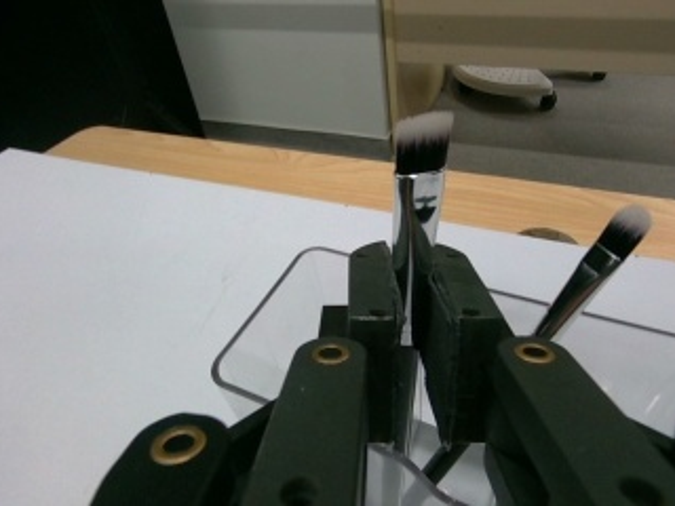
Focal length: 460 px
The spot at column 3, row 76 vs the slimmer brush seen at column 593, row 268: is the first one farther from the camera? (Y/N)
Y
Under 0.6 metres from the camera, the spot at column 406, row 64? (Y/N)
N
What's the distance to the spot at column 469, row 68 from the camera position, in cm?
~174.3 centimetres
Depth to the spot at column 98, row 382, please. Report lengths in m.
~0.265 metres
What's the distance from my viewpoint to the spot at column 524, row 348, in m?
~0.070 metres
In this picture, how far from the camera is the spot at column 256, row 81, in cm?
~155.4 centimetres
